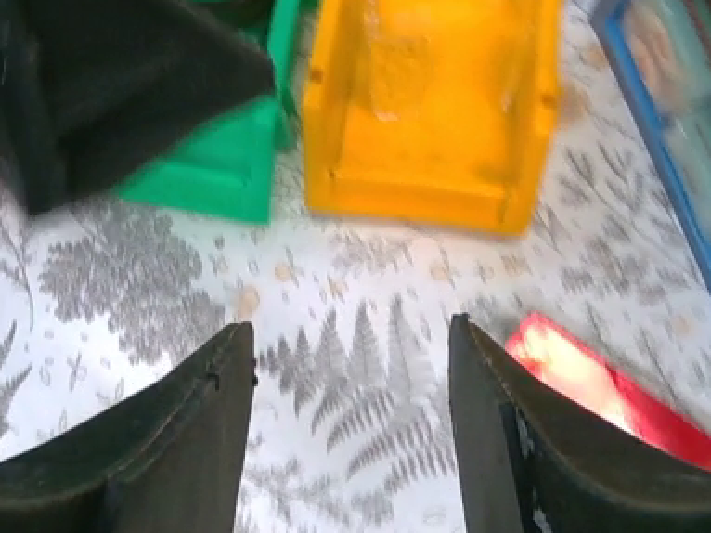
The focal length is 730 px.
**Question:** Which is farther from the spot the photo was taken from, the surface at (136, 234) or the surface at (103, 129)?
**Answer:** surface at (136, 234)

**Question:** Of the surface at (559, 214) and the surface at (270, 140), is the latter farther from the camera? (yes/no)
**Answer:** no

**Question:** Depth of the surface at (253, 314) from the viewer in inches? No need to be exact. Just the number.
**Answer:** 16

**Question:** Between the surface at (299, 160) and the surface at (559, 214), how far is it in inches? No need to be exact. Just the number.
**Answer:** 6

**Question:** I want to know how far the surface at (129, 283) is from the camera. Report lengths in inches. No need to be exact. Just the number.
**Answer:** 17

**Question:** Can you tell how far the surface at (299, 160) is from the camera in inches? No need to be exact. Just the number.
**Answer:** 17

